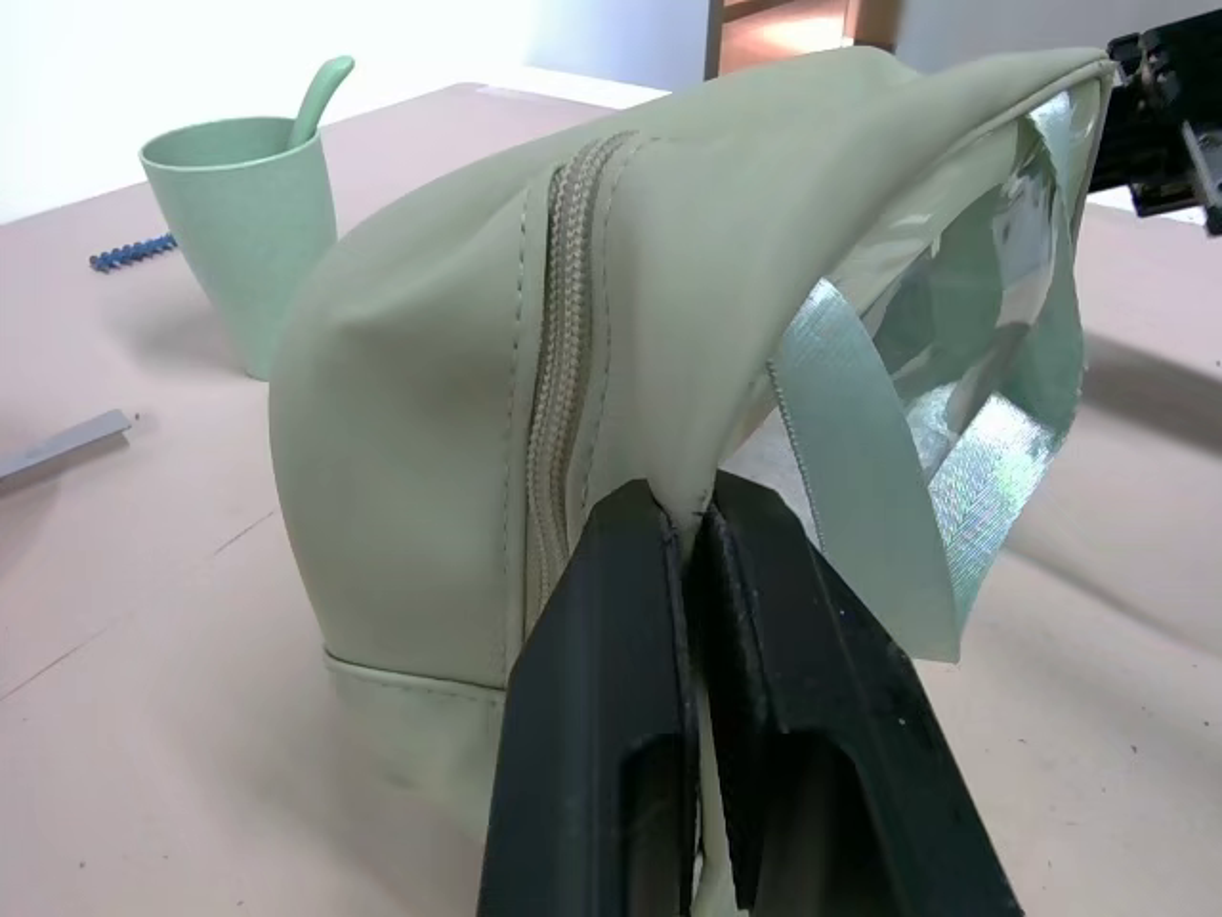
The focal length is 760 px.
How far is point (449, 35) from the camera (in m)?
0.780
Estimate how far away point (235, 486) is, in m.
0.296
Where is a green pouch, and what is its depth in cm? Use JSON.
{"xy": [430, 457], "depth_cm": 12.0}
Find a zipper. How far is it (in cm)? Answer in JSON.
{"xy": [575, 182], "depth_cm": 10.3}
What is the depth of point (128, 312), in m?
0.404
